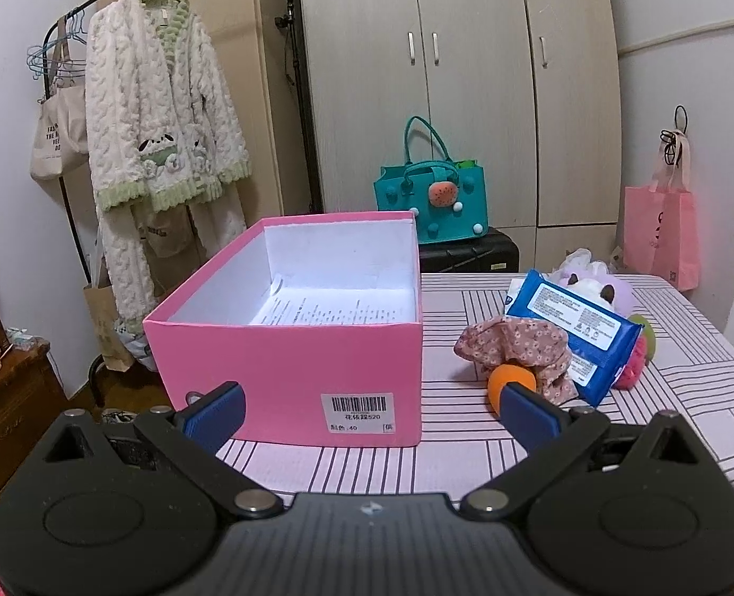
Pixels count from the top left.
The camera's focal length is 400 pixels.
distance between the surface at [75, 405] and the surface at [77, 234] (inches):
25.9
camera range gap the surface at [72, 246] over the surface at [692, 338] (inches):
33.4
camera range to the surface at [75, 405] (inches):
46.5
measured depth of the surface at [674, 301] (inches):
17.2
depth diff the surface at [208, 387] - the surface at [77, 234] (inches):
-36.6
